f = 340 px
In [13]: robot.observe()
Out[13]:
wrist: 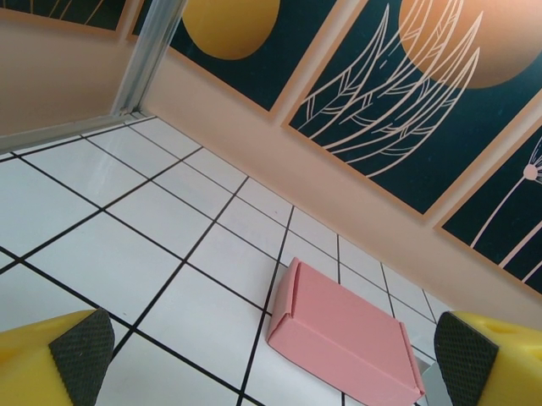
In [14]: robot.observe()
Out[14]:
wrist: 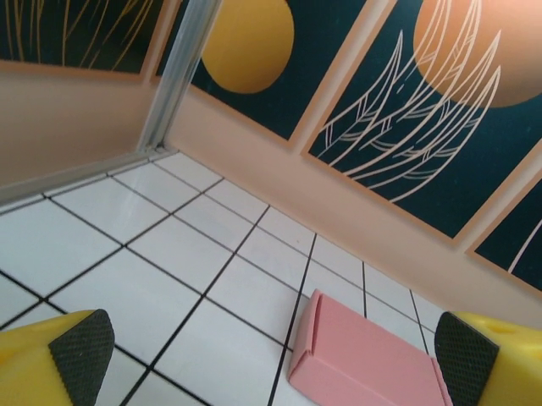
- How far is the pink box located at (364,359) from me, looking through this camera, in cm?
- 31.7 centimeters
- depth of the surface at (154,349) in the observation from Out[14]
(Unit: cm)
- 27.1 centimeters
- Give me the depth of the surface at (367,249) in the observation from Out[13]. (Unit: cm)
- 65.7 centimeters
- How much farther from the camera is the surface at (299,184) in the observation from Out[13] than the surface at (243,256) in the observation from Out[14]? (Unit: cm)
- 20.8 centimeters
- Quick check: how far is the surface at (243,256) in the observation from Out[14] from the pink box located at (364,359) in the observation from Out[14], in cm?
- 19.5 centimeters
